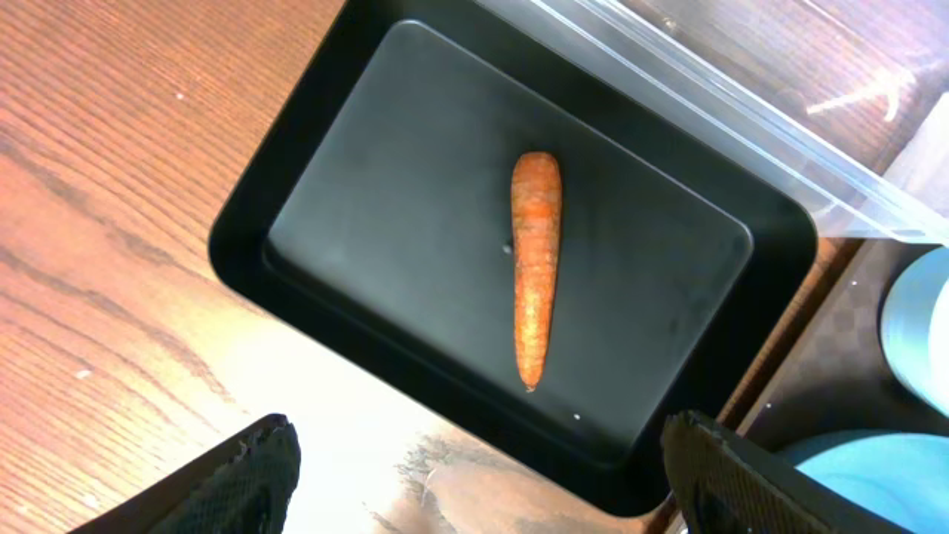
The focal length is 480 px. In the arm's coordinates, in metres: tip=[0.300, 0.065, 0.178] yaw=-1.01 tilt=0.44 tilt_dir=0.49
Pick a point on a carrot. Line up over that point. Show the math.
Carrot: pixel (536, 267)
Spot straight below the gripper: (465, 321)
Error right in the picture ≈ 0.036 m
Error up in the picture ≈ 0.032 m
Picture right, in the arm's axes = (cos(yaw), sin(yaw)) = (cos(-1.01), sin(-1.01)) = (0.532, -0.847)
Picture up, in the arm's axes = (-sin(yaw), cos(yaw)) = (0.847, 0.532)
Move = error right × picture right + error up × picture up = 0.036 × (0.532, -0.847) + 0.032 × (0.847, 0.532) = (0.046, -0.013) m
Goal = tip + move = (0.300, 0.065) + (0.046, -0.013) = (0.346, 0.052) m
Length of the move = √(0.046² + (-0.013)²) = 0.048 m
Lined up to begin with (within 0.02 m)? 0.048 ≥ 0.02, so no
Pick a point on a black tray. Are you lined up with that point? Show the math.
Black tray: pixel (371, 193)
Spot straight below the gripper: (465, 321)
Error right in the picture ≈ -0.054 m
Error up in the picture ≈ 0.073 m
Picture right, in the arm's axes = (cos(yaw), sin(yaw)) = (cos(-1.01), sin(-1.01)) = (0.532, -0.847)
Picture up, in the arm's axes = (-sin(yaw), cos(yaw)) = (0.847, 0.532)
Move = error right × picture right + error up × picture up = -0.054 × (0.532, -0.847) + 0.073 × (0.847, 0.532) = (0.033, 0.085) m
Goal = tip + move = (0.300, 0.065) + (0.033, 0.085) = (0.333, 0.150) m
Length of the move = √(0.033² + 0.085²) = 0.091 m
Lined up (within 0.02 m)? 0.091 ≥ 0.02, so no
